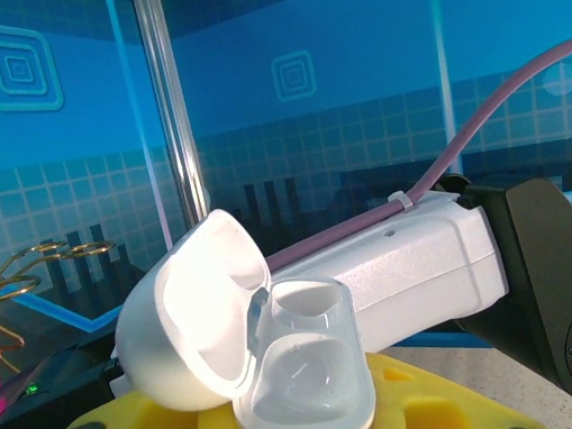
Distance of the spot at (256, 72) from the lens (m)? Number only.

0.790

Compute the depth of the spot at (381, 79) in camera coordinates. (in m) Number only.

0.703

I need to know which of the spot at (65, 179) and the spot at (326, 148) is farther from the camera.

spot at (326, 148)

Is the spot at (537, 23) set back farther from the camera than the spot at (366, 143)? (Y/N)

N

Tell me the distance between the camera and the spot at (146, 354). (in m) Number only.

0.057

